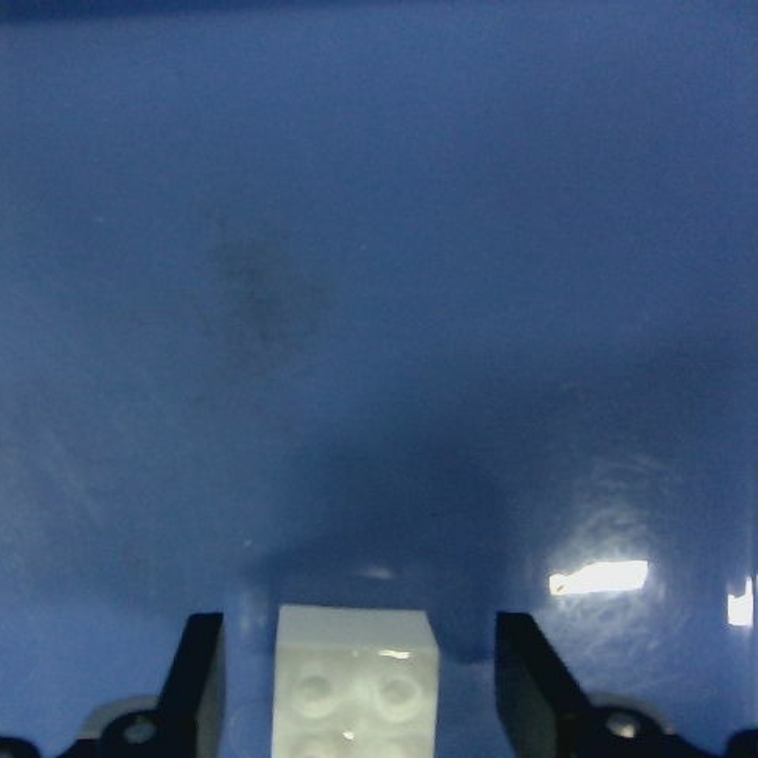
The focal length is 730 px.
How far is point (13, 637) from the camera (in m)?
0.17
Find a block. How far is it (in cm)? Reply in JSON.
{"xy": [356, 682], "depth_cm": 14.4}
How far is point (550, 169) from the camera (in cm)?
15.3
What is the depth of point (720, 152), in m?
0.15
